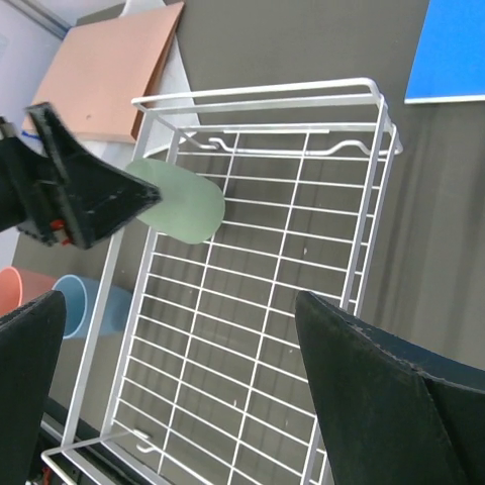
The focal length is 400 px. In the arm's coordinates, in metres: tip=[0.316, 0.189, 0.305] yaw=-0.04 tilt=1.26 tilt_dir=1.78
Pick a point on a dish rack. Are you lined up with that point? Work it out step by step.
Dish rack: pixel (211, 406)
Spot straight below the gripper: (364, 341)
Error right in the picture ≈ -0.177 m
Error up in the picture ≈ -0.065 m
Picture right, in the arm's axes = (cos(yaw), sin(yaw)) = (cos(-0.04), sin(-0.04)) = (0.999, -0.040)
Picture up, in the arm's axes = (-sin(yaw), cos(yaw)) = (0.040, 0.999)
Move = error right · picture right + error up · picture up = -0.177 · (0.999, -0.040) + (-0.065) · (0.040, 0.999) = (-0.179, -0.058) m
New position = tip + move = (0.316, 0.189) + (-0.179, -0.058) = (0.137, 0.131) m
Length of the move = √((-0.179)² + (-0.058)²) = 0.188 m
Lined up (within 0.02 m)? 0.188 ≥ 0.02, so no
